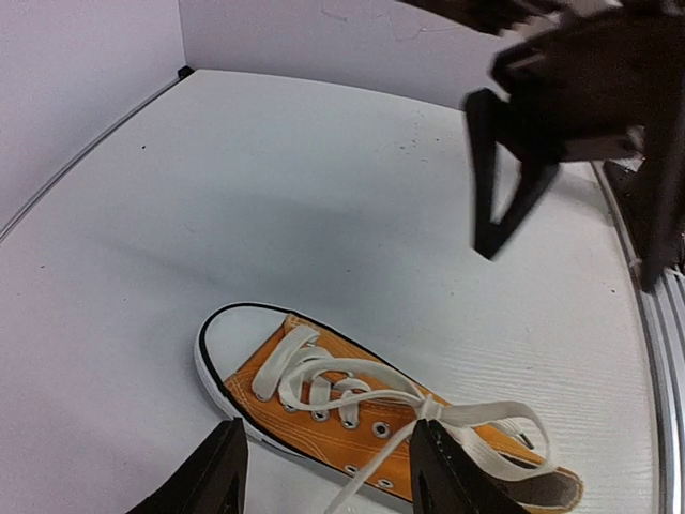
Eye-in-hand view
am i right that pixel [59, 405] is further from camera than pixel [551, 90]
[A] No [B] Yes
B
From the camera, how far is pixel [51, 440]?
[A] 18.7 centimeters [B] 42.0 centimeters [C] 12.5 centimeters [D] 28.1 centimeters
A
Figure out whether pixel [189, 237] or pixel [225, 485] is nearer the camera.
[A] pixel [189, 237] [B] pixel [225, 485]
B
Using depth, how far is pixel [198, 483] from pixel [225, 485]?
1.9 centimeters
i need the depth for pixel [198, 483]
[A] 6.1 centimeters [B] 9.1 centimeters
A
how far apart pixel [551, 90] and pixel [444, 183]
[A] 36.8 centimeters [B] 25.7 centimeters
B
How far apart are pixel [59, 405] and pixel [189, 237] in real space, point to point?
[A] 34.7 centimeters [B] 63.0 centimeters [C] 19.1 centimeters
C
